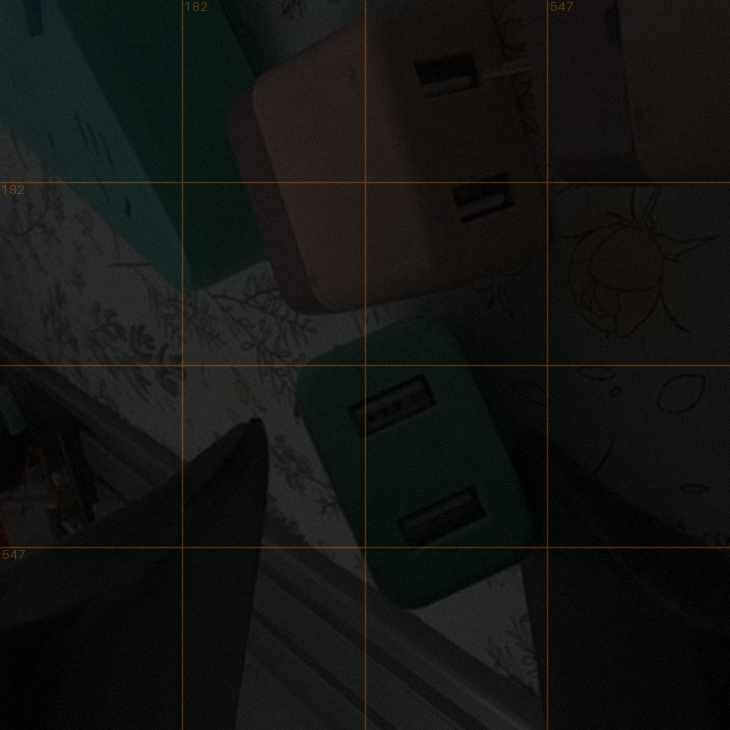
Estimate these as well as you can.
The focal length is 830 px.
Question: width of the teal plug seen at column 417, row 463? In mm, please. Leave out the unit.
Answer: 27

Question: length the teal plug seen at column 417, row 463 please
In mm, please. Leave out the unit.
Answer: 43

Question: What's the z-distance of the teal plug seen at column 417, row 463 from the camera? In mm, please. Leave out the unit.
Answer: 129

